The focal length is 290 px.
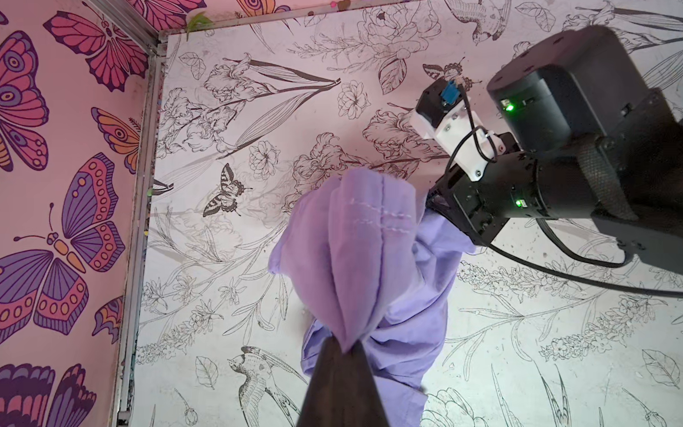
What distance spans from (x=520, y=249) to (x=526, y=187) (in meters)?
0.25

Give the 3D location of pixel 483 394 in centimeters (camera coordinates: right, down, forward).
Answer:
(18.7, 22.1, 40.2)

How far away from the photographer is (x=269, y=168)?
0.49m

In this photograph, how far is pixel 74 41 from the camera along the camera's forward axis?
44.8cm

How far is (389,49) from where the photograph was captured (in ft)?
1.58

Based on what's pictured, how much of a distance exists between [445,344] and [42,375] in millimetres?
547

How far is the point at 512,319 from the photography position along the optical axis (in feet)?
1.33

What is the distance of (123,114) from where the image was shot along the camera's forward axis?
53.8 cm

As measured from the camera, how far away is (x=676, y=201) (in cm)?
14.3

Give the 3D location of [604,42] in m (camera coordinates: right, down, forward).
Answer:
(0.140, -0.085, 0.148)

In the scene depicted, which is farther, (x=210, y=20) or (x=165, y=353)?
(x=210, y=20)

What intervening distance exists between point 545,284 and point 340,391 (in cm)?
43.7

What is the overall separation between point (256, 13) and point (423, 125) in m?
0.44

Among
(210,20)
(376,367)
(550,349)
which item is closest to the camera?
(376,367)

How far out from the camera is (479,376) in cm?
40.5

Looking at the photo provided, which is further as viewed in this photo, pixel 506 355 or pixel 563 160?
pixel 506 355

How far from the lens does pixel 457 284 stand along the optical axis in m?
0.42

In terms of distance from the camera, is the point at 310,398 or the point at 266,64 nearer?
the point at 310,398

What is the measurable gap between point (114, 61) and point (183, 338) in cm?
47.4

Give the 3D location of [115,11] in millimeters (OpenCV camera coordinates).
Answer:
(-395, -333, 489)

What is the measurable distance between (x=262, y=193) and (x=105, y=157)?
284 mm

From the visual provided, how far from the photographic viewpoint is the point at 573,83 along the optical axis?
14.7 cm

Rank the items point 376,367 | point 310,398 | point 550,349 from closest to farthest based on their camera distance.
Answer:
point 310,398
point 376,367
point 550,349
